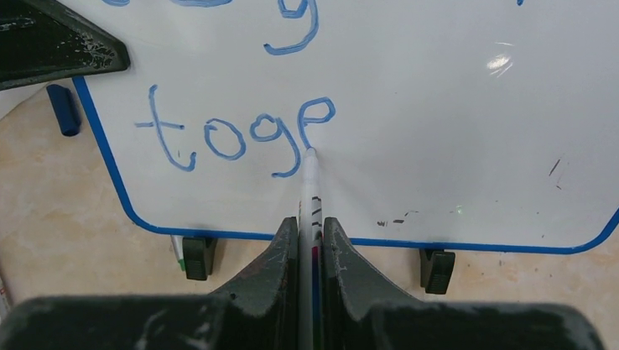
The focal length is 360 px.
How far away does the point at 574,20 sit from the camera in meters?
0.143

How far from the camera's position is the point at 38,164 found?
0.900 ft

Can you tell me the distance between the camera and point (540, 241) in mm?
214

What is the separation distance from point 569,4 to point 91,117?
227 millimetres

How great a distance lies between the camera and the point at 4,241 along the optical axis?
0.850 ft

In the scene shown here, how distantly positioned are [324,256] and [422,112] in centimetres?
10.3

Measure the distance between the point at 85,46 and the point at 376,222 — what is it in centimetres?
17.1

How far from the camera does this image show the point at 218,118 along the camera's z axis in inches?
7.32

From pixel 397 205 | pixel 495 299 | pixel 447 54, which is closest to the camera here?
pixel 447 54

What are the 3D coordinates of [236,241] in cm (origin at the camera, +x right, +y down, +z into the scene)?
(-5.0, 4.6, 25.4)

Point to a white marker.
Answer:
(309, 190)

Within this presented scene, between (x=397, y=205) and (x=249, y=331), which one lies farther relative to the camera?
(x=397, y=205)

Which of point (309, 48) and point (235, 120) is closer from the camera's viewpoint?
point (309, 48)

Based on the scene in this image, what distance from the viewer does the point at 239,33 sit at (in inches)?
6.28

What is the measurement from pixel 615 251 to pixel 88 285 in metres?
0.364

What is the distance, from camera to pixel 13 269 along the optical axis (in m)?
0.253

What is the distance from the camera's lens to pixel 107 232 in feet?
0.847

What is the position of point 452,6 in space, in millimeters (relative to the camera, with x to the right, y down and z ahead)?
(58, -69, 144)
